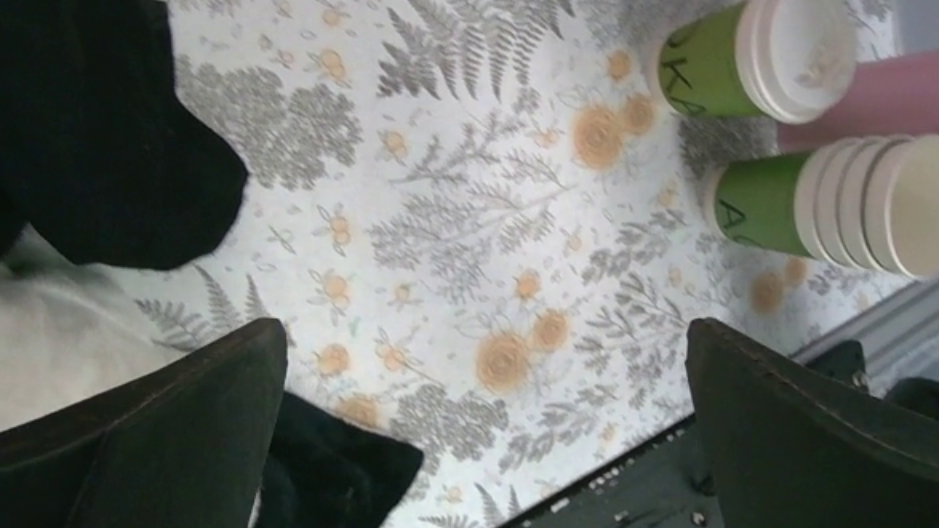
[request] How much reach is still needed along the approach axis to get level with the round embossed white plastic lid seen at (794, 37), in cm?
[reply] 28.0 centimetres.
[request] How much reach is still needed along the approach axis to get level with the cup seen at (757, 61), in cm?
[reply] 26.4 centimetres.
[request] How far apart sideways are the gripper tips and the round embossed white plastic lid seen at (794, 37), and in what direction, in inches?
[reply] 7.1 inches to the right.
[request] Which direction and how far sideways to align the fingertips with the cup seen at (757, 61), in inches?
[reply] 6.2 inches to the right.
